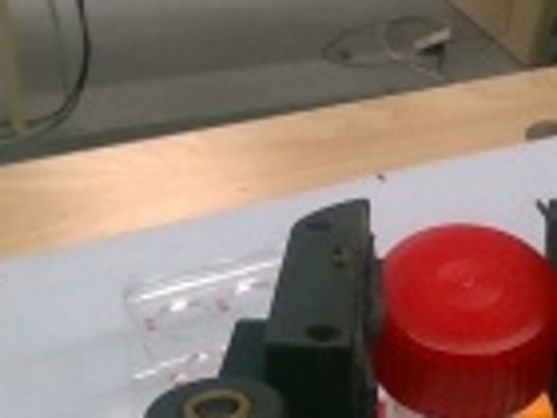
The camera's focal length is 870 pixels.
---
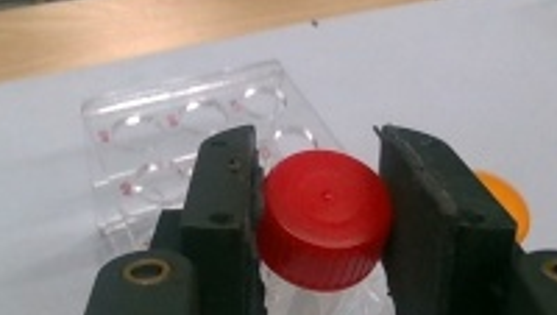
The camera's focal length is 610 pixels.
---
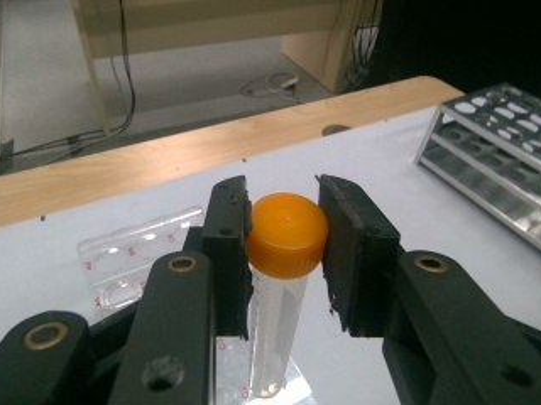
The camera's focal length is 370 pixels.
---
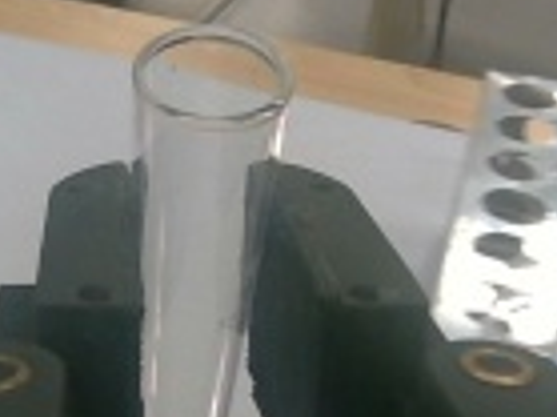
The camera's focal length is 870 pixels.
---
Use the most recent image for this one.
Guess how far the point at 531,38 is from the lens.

219.1 cm

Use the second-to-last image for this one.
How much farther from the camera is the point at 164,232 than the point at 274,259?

13.7 cm

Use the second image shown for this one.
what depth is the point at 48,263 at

24.6 cm

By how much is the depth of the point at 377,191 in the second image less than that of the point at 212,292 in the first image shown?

18.7 cm

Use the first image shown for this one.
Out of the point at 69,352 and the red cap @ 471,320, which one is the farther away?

the point at 69,352

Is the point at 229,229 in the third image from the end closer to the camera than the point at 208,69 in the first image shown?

yes

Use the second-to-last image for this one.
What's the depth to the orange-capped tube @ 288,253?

8.2 cm

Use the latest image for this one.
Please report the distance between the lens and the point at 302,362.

8.3 cm

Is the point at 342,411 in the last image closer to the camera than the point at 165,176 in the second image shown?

yes

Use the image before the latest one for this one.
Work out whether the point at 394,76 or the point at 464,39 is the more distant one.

the point at 394,76

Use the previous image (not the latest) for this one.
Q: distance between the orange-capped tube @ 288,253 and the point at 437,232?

29.7 cm

